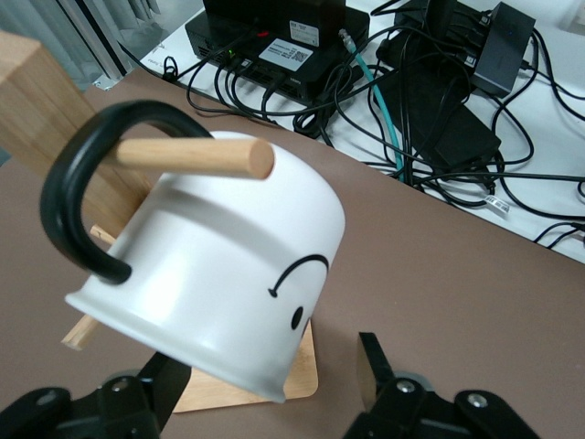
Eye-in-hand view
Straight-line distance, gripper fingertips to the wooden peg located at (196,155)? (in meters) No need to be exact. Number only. 0.11
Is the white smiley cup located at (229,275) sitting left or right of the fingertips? left
